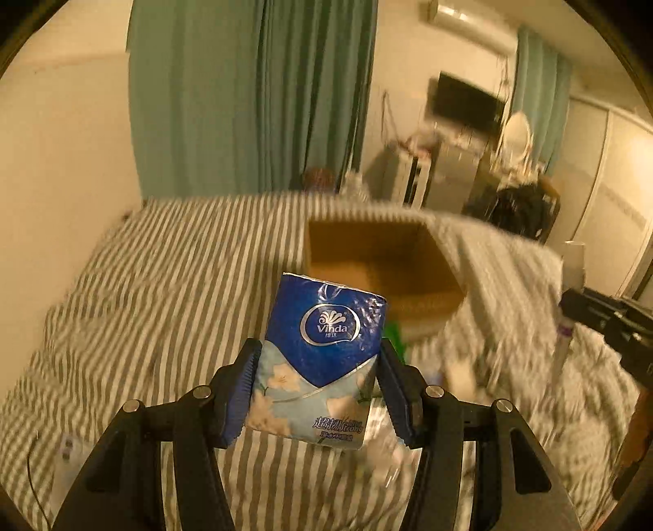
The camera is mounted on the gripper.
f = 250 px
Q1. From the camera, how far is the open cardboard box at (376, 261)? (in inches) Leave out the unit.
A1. 19.0

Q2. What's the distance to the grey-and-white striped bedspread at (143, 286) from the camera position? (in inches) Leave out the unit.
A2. 15.2

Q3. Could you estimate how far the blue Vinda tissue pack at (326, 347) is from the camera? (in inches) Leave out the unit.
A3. 3.9

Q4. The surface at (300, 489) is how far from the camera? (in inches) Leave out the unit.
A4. 8.0

